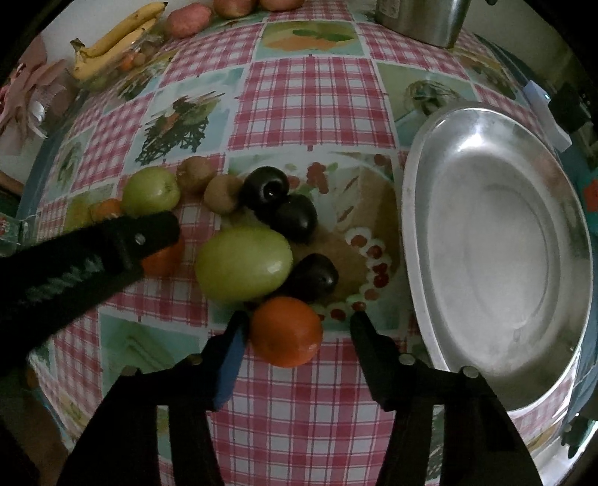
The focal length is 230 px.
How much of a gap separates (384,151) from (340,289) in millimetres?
97

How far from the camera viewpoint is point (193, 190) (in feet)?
0.44

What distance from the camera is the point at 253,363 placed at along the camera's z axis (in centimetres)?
12.4

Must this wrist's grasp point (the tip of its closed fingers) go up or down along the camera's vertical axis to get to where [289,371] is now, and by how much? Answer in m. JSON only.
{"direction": "down", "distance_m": 0.030}

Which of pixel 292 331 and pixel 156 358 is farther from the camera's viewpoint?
pixel 156 358

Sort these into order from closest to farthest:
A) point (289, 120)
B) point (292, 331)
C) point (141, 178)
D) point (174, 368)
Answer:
point (174, 368)
point (292, 331)
point (141, 178)
point (289, 120)

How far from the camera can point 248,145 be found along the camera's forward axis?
0.487 ft

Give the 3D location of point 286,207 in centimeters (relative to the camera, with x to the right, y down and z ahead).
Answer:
(-0.6, -2.6, 11.8)

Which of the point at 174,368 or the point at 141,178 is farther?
the point at 141,178

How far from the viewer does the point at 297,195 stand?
12.3 cm

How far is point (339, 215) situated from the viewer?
0.13 metres

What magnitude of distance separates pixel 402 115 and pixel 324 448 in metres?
0.24

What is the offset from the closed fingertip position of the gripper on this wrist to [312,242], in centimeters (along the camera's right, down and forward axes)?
(0.7, -4.5, 0.4)

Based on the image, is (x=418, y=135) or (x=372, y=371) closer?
(x=372, y=371)

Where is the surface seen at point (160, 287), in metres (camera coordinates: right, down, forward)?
(-0.095, 0.021, 0.138)

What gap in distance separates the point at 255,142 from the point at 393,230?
0.11 metres

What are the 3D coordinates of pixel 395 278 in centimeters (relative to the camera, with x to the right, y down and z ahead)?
(5.6, 1.2, 12.5)

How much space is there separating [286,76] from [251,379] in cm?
23.9

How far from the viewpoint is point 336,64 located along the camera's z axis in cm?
15.6

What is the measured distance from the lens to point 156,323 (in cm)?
13.4

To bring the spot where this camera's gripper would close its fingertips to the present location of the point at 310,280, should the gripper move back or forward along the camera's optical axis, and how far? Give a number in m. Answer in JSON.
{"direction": "back", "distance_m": 0.019}

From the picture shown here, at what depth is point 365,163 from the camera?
137 mm

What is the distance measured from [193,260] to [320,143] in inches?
4.55

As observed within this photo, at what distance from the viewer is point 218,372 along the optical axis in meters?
0.07

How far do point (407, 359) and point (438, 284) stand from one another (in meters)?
0.07

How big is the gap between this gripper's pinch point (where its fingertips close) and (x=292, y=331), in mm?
32

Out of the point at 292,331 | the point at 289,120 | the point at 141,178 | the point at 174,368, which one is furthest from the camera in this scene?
the point at 289,120
